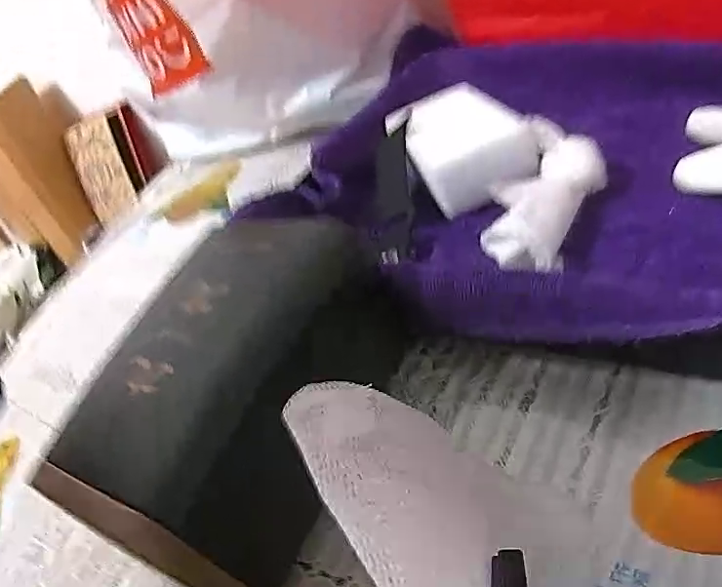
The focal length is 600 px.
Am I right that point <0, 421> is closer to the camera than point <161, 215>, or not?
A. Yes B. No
A
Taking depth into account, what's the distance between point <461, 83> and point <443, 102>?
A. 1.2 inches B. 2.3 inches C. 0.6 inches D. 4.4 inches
B
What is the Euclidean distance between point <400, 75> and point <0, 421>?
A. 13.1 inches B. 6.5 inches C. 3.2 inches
A
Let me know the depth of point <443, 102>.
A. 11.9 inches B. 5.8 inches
A
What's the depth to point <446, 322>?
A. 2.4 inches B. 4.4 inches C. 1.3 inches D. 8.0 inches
D
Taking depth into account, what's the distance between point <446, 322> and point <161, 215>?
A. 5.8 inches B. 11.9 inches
B
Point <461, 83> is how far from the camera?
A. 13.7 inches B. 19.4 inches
A
